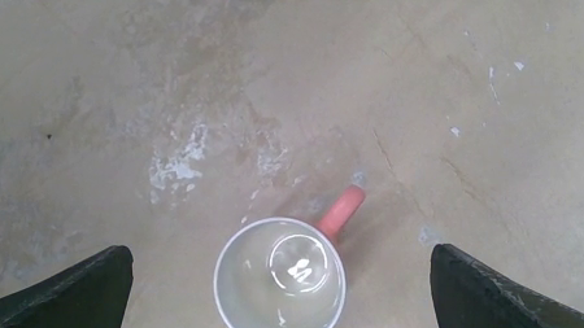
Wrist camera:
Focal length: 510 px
Q1. Distance from the end of the fingers to the cup, please.
A1. Around 0.267 m to the cup.

